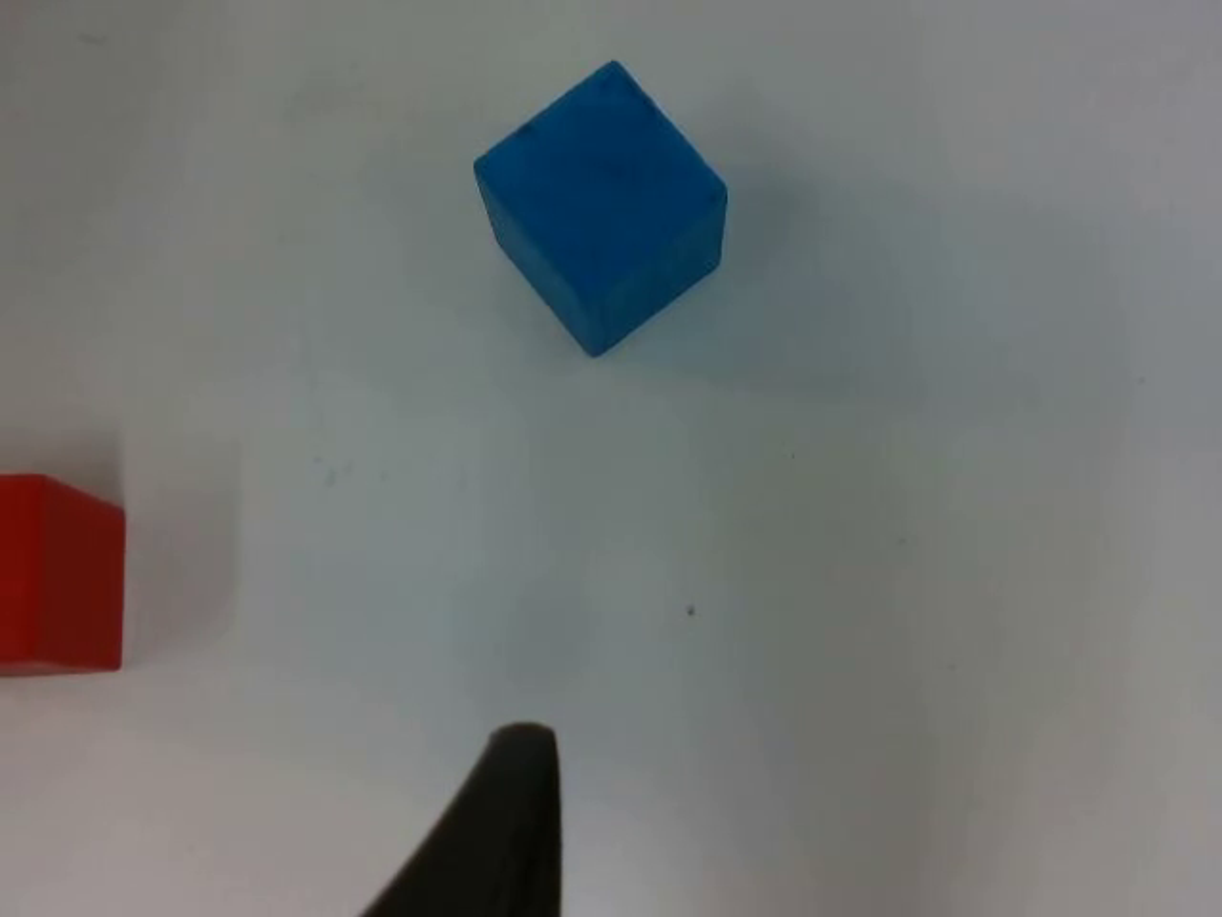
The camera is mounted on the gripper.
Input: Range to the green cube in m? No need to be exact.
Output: No green cube in this image
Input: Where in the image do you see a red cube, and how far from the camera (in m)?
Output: (x=56, y=574), 0.30 m
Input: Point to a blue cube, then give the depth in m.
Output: (x=602, y=209), 0.31 m
